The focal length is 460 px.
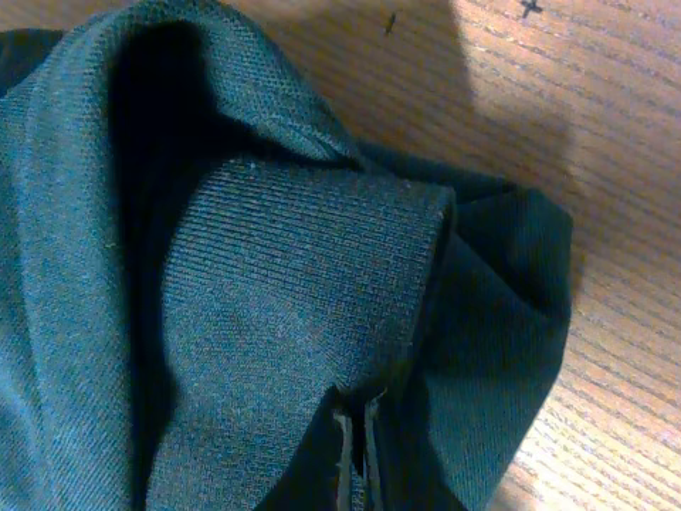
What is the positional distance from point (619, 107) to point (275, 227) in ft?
0.310

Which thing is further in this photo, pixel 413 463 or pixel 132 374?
pixel 132 374

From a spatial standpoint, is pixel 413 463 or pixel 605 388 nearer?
pixel 413 463

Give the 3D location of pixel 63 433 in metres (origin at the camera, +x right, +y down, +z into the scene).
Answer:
(-0.064, 0.041, 0.107)

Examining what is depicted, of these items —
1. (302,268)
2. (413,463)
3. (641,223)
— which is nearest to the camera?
(413,463)

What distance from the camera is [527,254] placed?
0.117 metres

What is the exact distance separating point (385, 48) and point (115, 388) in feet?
0.374

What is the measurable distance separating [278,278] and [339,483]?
44 mm

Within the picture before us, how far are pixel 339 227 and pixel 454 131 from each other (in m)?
0.057

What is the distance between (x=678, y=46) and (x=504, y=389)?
0.096m

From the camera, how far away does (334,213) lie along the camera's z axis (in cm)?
9.5

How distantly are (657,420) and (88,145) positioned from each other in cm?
15.9

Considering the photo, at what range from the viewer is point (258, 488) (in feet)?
0.338

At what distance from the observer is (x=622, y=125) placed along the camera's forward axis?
0.117 meters

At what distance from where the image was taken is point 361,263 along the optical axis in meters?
0.093

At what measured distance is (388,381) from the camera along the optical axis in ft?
0.299

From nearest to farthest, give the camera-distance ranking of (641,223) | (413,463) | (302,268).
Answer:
(413,463), (302,268), (641,223)

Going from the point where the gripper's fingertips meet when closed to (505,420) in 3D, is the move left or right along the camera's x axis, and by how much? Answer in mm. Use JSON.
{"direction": "right", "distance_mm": 38}

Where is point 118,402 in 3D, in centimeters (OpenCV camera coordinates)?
(-5.0, 3.3, 10.5)

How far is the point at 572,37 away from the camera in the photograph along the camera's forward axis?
118 mm

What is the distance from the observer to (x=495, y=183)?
12.5cm

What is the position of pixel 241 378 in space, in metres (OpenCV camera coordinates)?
(-0.022, 0.027, 0.103)

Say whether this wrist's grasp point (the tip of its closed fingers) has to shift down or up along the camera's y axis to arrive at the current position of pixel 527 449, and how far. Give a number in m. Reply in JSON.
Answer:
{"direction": "down", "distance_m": 0.024}

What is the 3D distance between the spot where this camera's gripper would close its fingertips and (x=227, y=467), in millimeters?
33

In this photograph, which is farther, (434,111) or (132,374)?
(434,111)

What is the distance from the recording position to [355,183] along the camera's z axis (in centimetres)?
9.7

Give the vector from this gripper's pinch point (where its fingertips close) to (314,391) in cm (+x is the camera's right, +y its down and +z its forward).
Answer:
(-0.8, -0.6, 0.1)
